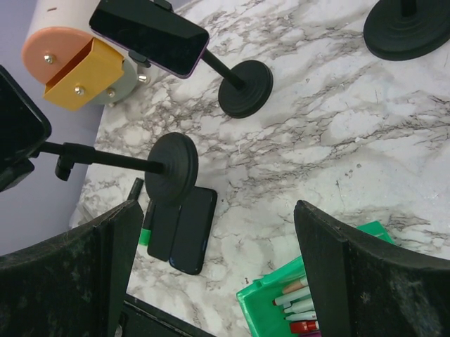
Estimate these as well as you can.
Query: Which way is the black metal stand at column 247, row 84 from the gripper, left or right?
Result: Right
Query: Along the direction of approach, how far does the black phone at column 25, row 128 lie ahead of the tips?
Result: Around 8.7 cm
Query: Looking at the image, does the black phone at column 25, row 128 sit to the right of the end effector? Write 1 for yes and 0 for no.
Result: 0
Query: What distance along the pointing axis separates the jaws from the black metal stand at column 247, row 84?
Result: Around 35.5 cm
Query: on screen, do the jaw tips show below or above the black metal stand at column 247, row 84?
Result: Below
